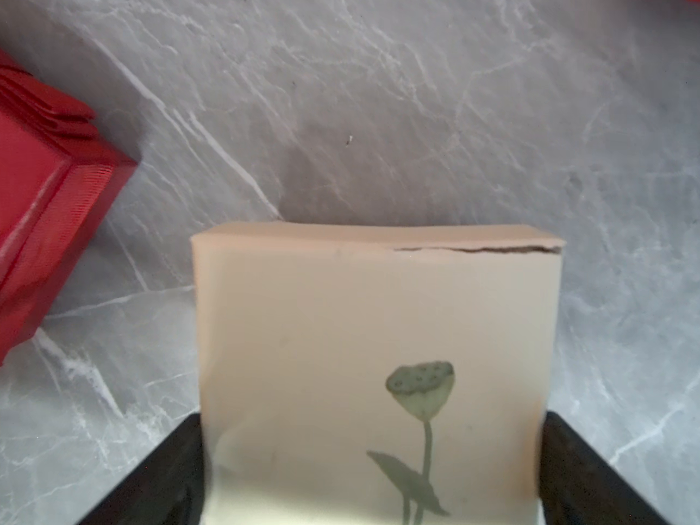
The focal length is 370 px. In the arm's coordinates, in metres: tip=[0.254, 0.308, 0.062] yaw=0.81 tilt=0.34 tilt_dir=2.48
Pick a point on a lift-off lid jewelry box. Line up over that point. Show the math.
Lift-off lid jewelry box: at (371, 337)
Where the gripper would land: (375, 433)
Error right in the picture ≈ -0.001 m
Error up in the picture ≈ 0.027 m
Picture right, in the arm's axes = (cos(yaw), sin(yaw)) = (cos(0.81), sin(0.81)) = (0.689, 0.724)
Picture up, in the arm's axes = (-sin(yaw), cos(yaw)) = (-0.724, 0.689)
Move = error right · picture right + error up · picture up = -0.001 · (0.689, 0.724) + 0.027 · (-0.724, 0.689) = (-0.020, 0.018) m
Target = tip + move = (0.254, 0.308) + (-0.020, 0.018) = (0.234, 0.326) m
Length of the move = √((-0.020)² + 0.018²) = 0.027 m
Lined up already (within 0.02 m)? 0.027 ≥ 0.02, so no
